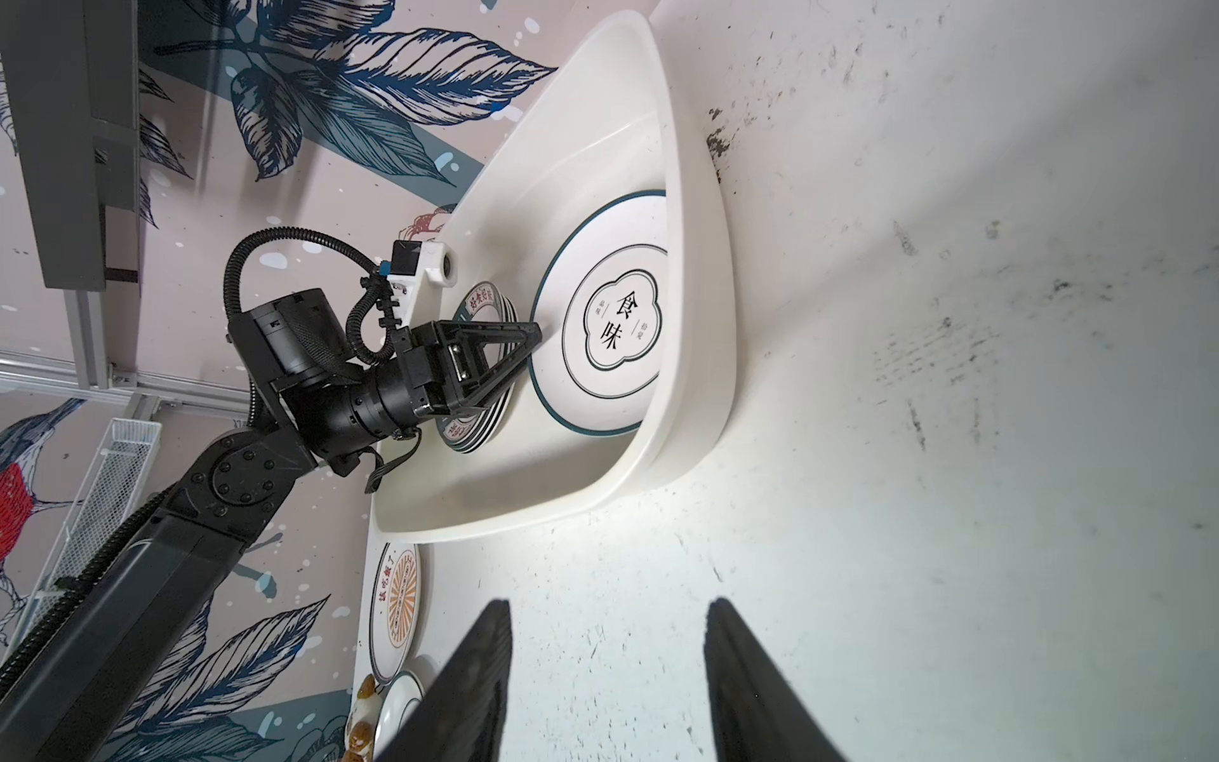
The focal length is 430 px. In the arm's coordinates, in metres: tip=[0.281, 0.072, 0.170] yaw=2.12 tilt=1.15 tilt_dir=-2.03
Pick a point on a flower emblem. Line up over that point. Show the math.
Flower emblem: pixel (610, 331)
Spot straight below the gripper: (877, 596)
Error right in the image ≈ -0.146 m
Error up in the image ≈ 0.179 m
Image right, in the arm's axes = (cos(yaw), sin(yaw)) = (cos(2.12), sin(2.12)) = (-0.522, 0.853)
Image up, in the arm's axes = (-sin(yaw), cos(yaw)) = (-0.853, -0.522)
Move = error right * image right + error up * image up = -0.146 * (-0.522, 0.853) + 0.179 * (-0.853, -0.522) = (-0.076, -0.218) m
New position = tip + move = (0.281, 0.072) + (-0.076, -0.218) = (0.205, -0.146) m
Distance to move = sqrt((-0.076)^2 + (-0.218)^2) = 0.231 m
Lined up before the move (within 0.02 m)? 0.231 >= 0.02, so no
